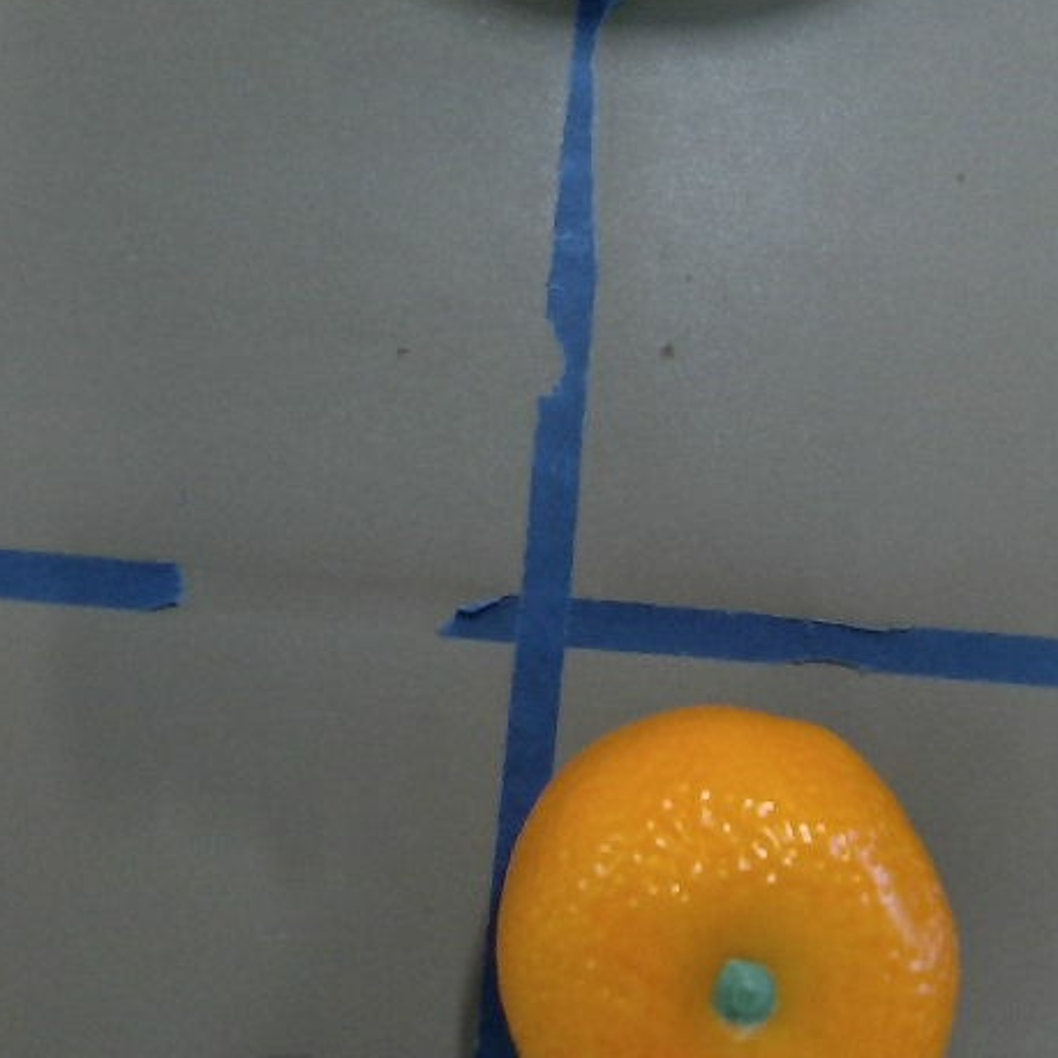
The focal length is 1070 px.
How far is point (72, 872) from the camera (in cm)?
20.4
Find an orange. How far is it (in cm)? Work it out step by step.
Pixel: (721, 885)
Edge pixels: (507, 882), (939, 882)
Size in the image = 939 − 507 = 432 px
Real size ≈ 6.7 cm
Depth = focal length × real size ÷ size in the image = 1070 × 6.7 ÷ 432 = 16.6 cm
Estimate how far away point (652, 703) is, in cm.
21.1
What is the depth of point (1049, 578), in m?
0.217
